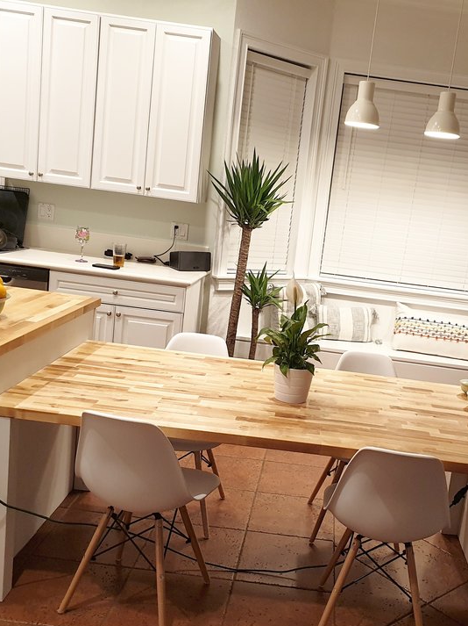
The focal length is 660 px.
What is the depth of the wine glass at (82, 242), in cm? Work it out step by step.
Opposite edges: (82, 226), (82, 263)
Actual size ≈ 25.8 cm
Size in the image = 263 - 226 = 37 px
Depth = focal length × actual size / size in the image = 660 × 25.8 / 37 = 460.2 cm
